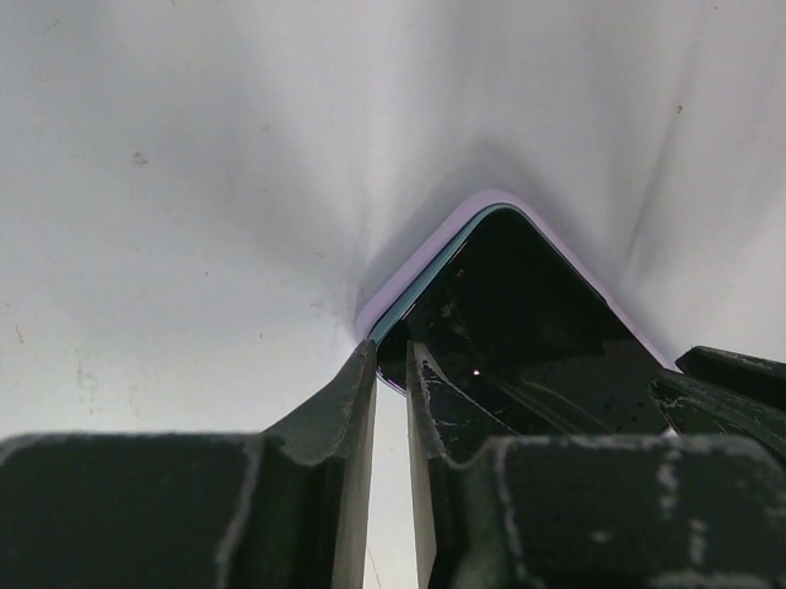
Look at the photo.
* **distance from fingertips to the phone:** 5.1 cm.
